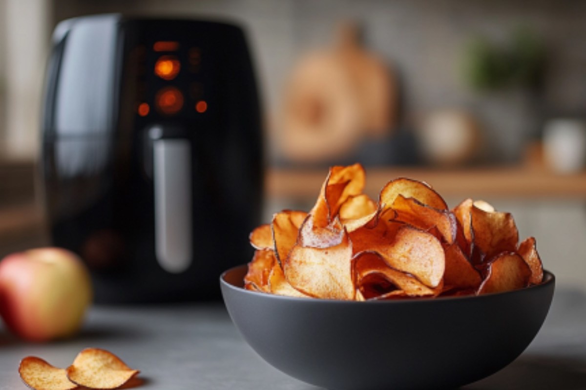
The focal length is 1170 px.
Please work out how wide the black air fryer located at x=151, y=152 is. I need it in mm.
264
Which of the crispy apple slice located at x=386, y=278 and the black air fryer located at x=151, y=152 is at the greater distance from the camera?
black air fryer
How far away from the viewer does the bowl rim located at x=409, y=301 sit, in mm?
671
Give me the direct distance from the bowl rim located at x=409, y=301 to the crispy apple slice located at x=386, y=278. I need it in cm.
3.7
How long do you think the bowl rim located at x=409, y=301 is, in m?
0.208
